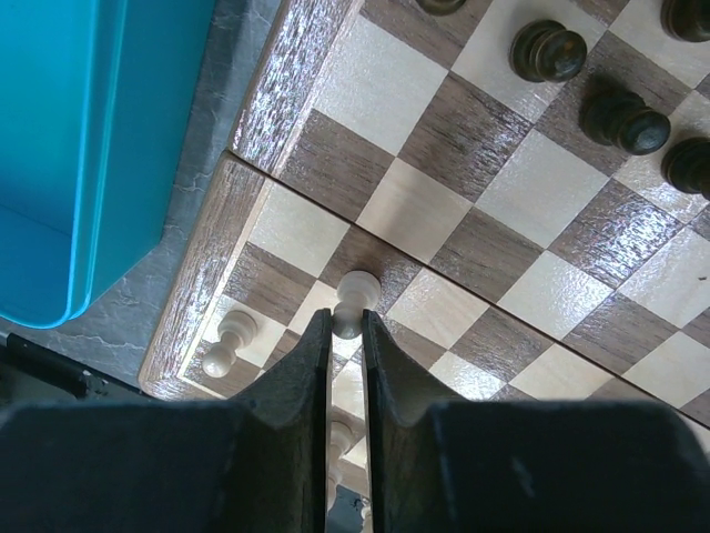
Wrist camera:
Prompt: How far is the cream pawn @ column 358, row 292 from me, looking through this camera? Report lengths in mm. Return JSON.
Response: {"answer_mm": 159}

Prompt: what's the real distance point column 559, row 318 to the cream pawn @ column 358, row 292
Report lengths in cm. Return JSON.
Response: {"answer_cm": 7.6}

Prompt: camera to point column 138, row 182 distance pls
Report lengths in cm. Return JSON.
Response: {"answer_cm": 15.4}

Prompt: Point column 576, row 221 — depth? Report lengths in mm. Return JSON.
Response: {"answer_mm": 143}

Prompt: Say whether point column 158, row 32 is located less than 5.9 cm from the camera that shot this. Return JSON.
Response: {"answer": false}

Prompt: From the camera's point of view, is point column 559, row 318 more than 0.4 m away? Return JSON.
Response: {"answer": false}

